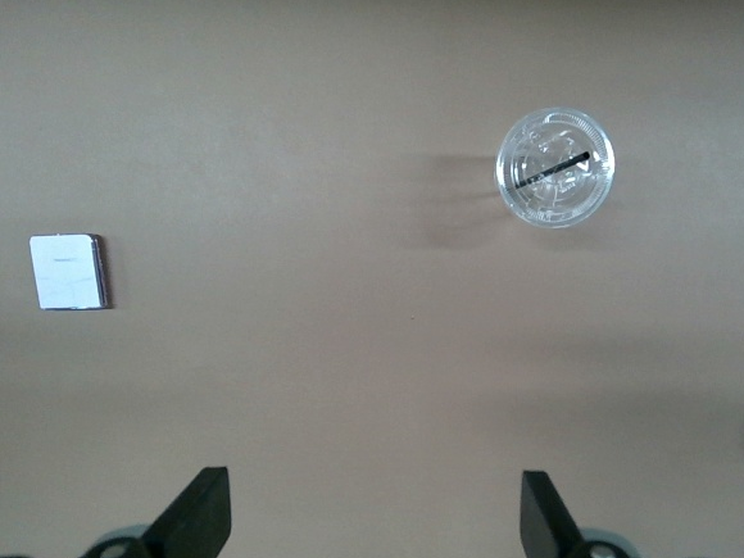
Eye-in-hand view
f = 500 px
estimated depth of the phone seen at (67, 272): 22.1 inches
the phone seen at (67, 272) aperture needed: 3.1 inches
